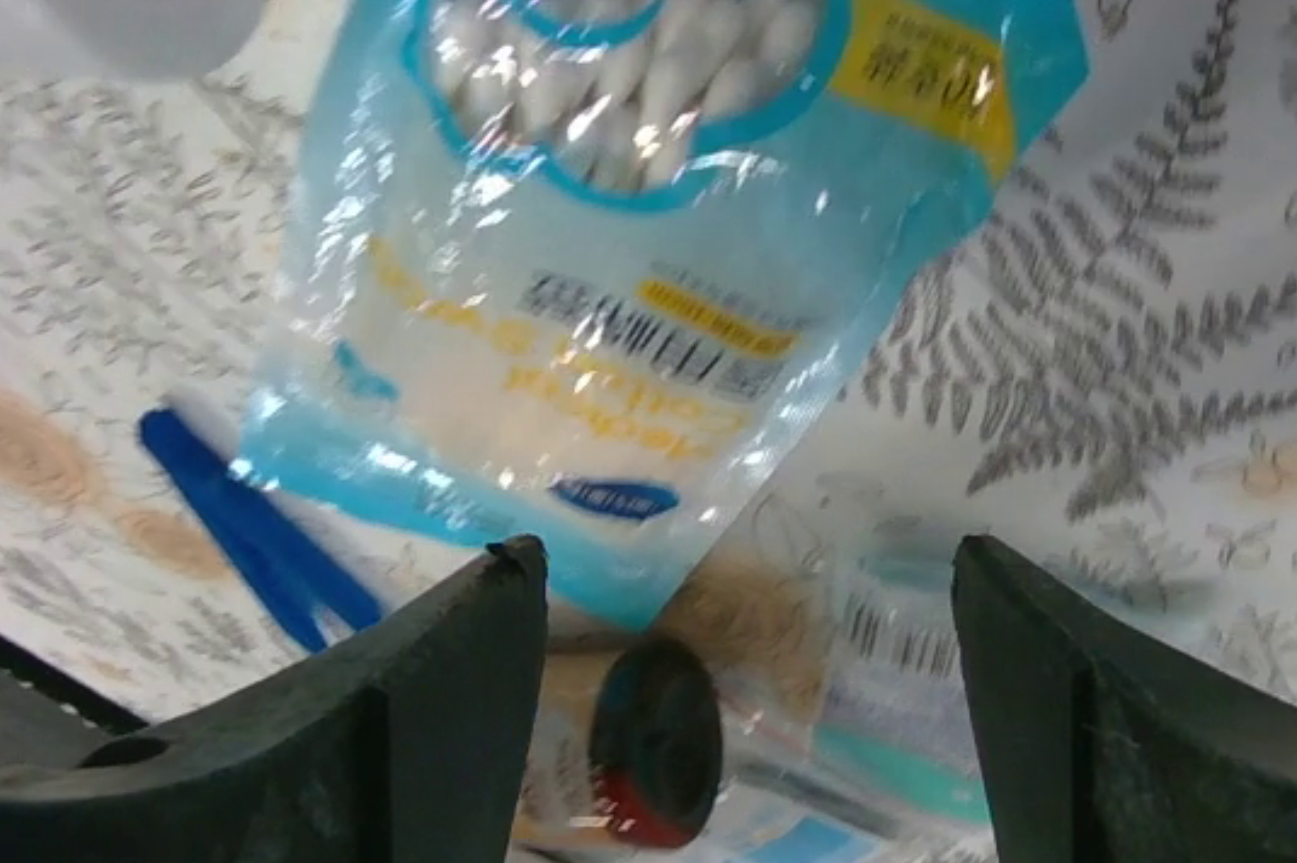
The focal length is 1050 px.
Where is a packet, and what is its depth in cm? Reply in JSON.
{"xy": [711, 59], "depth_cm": 12.7}
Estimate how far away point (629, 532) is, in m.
0.21
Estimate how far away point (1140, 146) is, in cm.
14.0
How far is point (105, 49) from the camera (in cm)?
11.4
